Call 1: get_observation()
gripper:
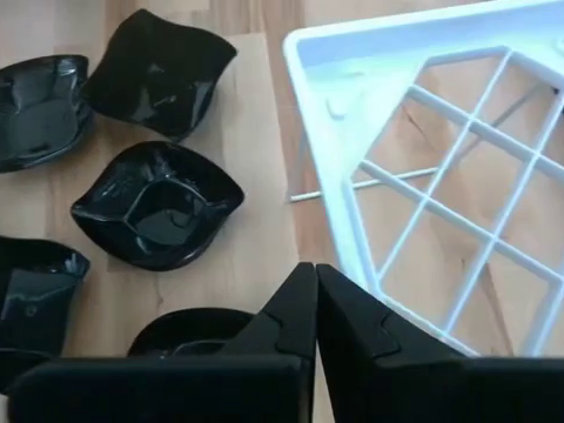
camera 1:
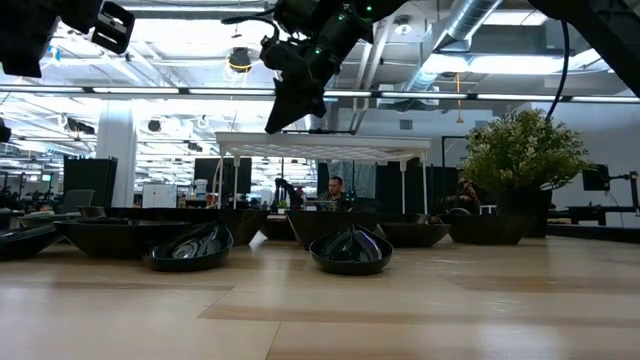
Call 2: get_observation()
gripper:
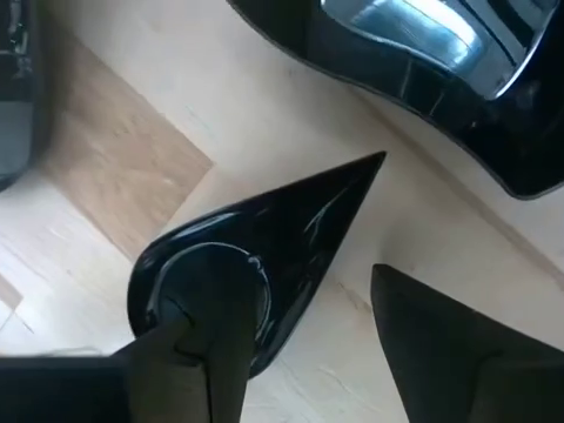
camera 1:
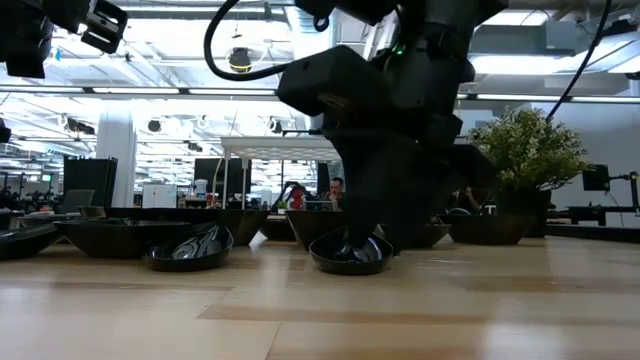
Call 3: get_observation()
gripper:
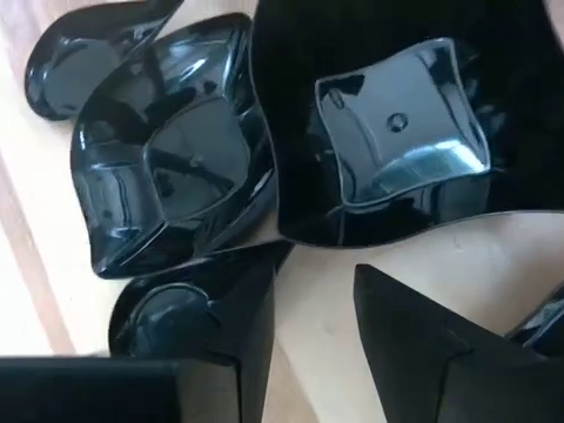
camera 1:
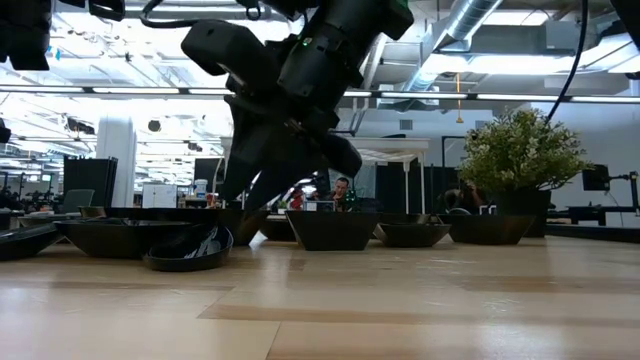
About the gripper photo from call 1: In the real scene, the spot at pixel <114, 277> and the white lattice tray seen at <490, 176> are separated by 281 millimeters, point to point.
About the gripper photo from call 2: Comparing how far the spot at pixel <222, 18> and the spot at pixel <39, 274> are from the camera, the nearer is the spot at pixel <222, 18>.
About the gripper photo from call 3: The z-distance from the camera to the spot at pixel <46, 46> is 177 millimeters.
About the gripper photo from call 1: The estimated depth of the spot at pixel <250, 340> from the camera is 64 millimeters.
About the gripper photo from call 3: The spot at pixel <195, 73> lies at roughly 133 millimeters from the camera.
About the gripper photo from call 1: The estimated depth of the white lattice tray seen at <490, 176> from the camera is 287 millimeters.
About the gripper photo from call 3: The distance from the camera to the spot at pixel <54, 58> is 175 millimeters.
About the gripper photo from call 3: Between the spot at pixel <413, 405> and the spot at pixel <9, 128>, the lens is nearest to the spot at pixel <413, 405>.
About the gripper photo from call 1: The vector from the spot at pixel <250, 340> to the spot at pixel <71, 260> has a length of 211 millimeters.
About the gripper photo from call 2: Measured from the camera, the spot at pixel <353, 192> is 103 millimeters away.
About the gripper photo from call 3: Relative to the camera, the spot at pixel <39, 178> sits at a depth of 189 millimeters.
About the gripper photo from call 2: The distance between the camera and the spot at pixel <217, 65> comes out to 113 millimeters.
